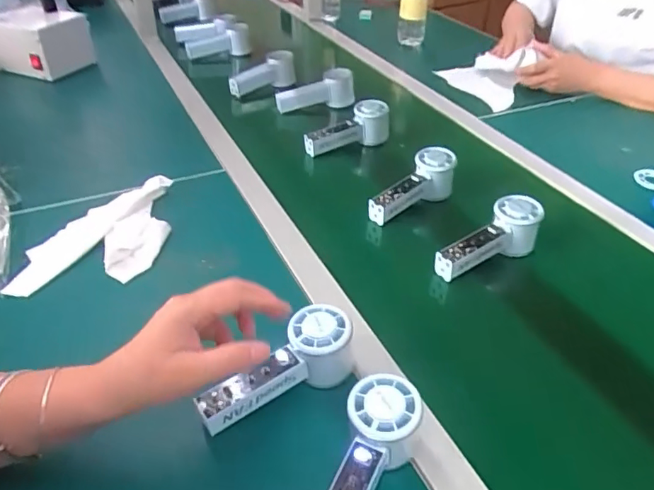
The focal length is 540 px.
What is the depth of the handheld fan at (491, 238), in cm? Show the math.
Edge pixels: (446, 282), (538, 202)
Real size ≈ 15.1 cm
Size in the image = sqrt((538 - 446)^2 + (282 - 202)^2) = 122 px
Distance from the camera = focal length * real size / size in the image = 540 * 15.1 / 122 = 66.8 cm
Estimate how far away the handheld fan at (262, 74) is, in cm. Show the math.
Edge pixels: (228, 81), (294, 66)
Real size ≈ 13.1 cm
Size in the image = sqrt((294 - 228)^2 + (81 - 66)^2) = 68 px
Distance from the camera = focal length * real size / size in the image = 540 * 13.1 / 68 = 104.0 cm
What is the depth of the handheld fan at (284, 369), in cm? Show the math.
Edge pixels: (194, 399), (352, 334)
Real size ≈ 15.5 cm
Size in the image = sqrt((352 - 194)^2 + (399 - 334)^2) = 171 px
Distance from the camera = focal length * real size / size in the image = 540 * 15.5 / 171 = 48.9 cm
